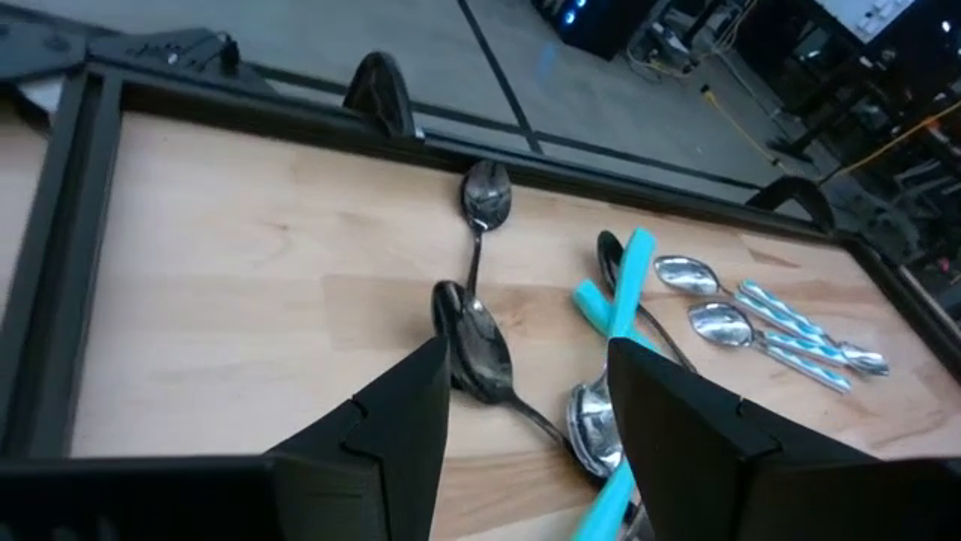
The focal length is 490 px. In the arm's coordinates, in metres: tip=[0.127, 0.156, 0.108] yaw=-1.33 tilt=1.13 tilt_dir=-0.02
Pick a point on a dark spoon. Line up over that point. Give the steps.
Dark spoon: pixel (608, 245)
Where the gripper would land: (362, 504)
Gap right in the picture ≈ 0.142 m
Gap up in the picture ≈ 0.188 m
Picture right, in the arm's axes = (cos(yaw), sin(yaw)) = (cos(-1.33), sin(-1.33)) = (0.238, -0.971)
Picture up, in the arm's axes = (-sin(yaw), cos(yaw)) = (0.971, 0.238)
Move = gap right × picture right + gap up × picture up = 0.142 × (0.238, -0.971) + 0.188 × (0.971, 0.238) = (0.216, -0.093) m
Goal = tip + move = (0.127, 0.156) + (0.216, -0.093) = (0.343, 0.063) m
Length of the move = √(0.216² + (-0.093)²) = 0.235 m
Lined up before moving (within 0.02 m)? 0.235 ≥ 0.02, so no
